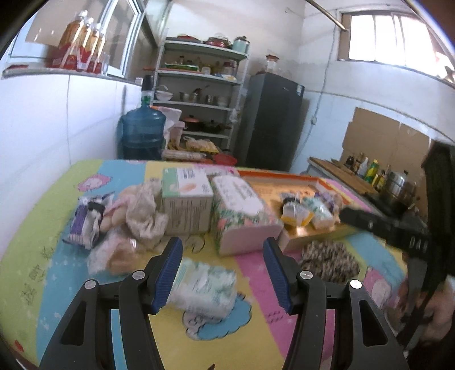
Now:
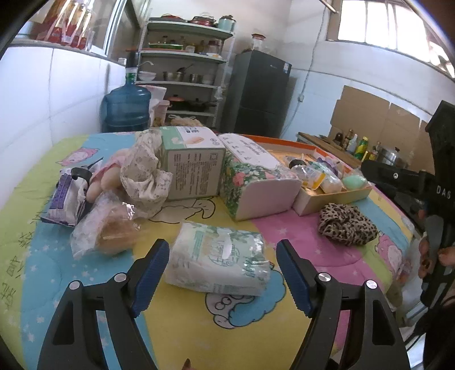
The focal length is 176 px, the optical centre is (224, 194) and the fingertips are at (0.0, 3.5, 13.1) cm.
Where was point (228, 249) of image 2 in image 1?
[203, 281]
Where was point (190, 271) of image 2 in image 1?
[172, 294]
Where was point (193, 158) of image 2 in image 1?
[185, 203]
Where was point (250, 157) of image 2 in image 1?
[235, 203]
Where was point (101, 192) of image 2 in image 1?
[111, 227]
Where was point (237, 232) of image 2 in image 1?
[213, 269]
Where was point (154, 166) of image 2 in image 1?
[153, 210]
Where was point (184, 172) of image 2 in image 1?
[179, 214]
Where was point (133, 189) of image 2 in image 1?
[136, 229]
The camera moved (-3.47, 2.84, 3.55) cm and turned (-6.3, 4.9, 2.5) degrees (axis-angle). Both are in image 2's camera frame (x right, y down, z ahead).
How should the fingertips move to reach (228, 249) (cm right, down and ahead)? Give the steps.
Match in image 1: (203, 281)
Lens distortion: small
Without the rotation = (203, 281) rotated by (6.3, -4.9, -2.5) degrees = (192, 260)
Parallax in x = 192 − 228 = -36 px
Pixels from centre = 192 − 224 = -32 px
Depth = (focal length × move right − pixels from centre × move ahead) / parallax = (176 × (-3.47) − (-32) × 3.55) / (-36) = (-610.72 − (-113.6)) / (-36) = -497.12 / (-36) = 13.8 cm
Right of the camera = (x − centre x) × depth / focal length = (228 − 224) × 13.8 / 176 = 0.3 cm
Down from the camera = (y − centre y) × depth / focal length = (249 − 194) × 13.8 / 176 = 4.3 cm
From the fingertips = (right, down, depth) − fingertips = (0.3, 4.3, 13.8) − (0.0, 3.5, 13.1) = (0.3, 0.8, 0.7) cm
Would closing now pinch that exact spot? maybe
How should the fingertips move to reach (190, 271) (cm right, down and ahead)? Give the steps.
Match in image 1: (172, 294)
Lens distortion: too large to triangulate
Depth ≈ 11.5 cm
Right of the camera ≈ -2.4 cm
Down from the camera ≈ 5.5 cm
From the fingertips = (right, down, depth) − fingertips = (-2.4, 5.5, 11.5) − (0.0, 3.5, 13.1) = (-2.4, 2.0, -1.6) cm
Would closing now pinch that exact spot? maybe
